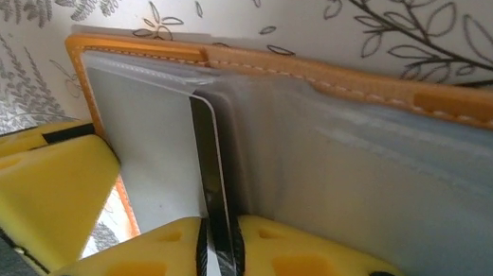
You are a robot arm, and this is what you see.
Operator: How distant is the card seen at [210, 159] from the gripper fingertips?
Robot: about 0.8 inches
